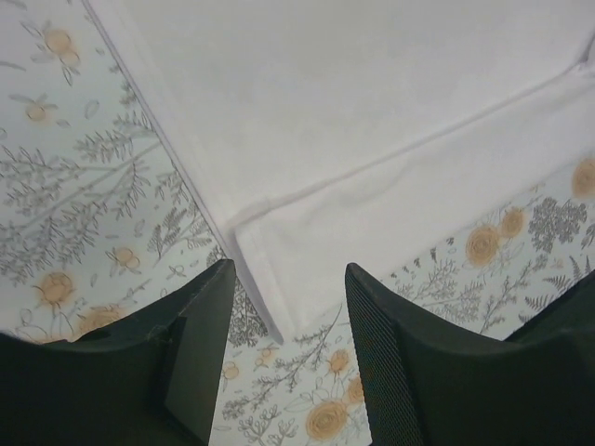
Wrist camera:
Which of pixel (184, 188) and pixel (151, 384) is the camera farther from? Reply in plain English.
When pixel (184, 188) and pixel (151, 384) are compared by camera distance, the farther is pixel (184, 188).
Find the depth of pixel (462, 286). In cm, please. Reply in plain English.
Along the camera's viewing axis, pixel (462, 286) is 34.5 cm out.
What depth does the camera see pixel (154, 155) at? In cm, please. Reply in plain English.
The estimated depth of pixel (154, 155) from the camera is 23.4 cm.
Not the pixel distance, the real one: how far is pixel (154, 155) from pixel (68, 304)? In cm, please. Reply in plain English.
The 3D distance between pixel (154, 155) and pixel (68, 304) comes to 11.1 cm.
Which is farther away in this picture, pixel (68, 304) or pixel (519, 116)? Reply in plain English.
For pixel (68, 304) versus pixel (519, 116), the deeper object is pixel (519, 116).
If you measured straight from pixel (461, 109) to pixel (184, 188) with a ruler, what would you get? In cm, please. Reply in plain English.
The segment joining pixel (461, 109) and pixel (184, 188) has a length of 23.7 cm.
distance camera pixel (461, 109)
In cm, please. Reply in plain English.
The distance between the lens and pixel (461, 109) is 30.8 cm.
